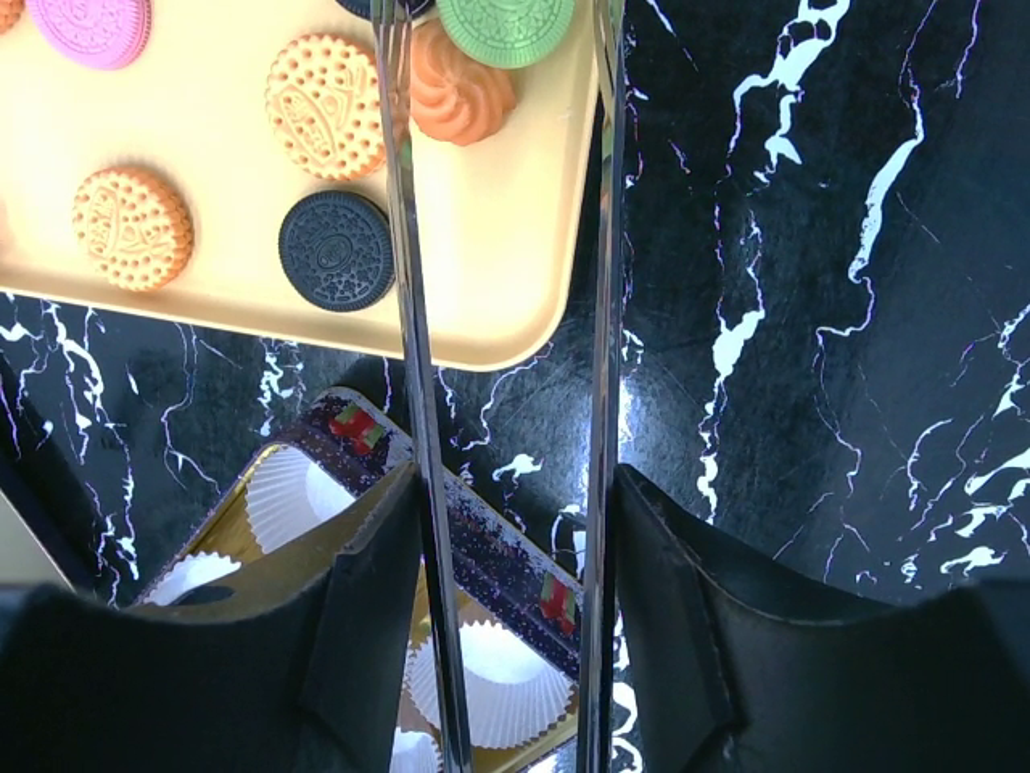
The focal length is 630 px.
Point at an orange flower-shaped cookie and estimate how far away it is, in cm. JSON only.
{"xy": [459, 97], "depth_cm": 20.9}
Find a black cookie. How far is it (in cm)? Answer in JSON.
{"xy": [337, 252], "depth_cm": 23.5}
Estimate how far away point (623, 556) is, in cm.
12.3
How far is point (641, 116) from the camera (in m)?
0.217
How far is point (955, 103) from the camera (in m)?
0.201
